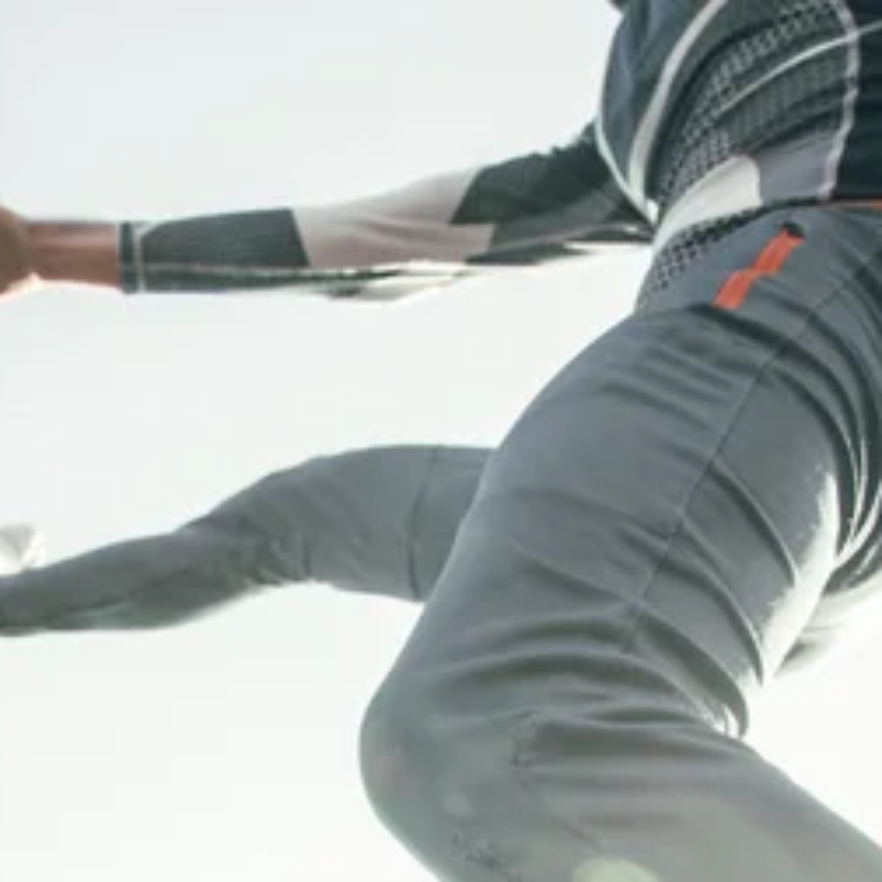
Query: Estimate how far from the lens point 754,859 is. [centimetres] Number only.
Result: 79.7
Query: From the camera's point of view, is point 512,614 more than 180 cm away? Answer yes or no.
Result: No
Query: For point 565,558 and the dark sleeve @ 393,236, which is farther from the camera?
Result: dark sleeve @ 393,236
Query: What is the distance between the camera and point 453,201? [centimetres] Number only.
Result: 142.6
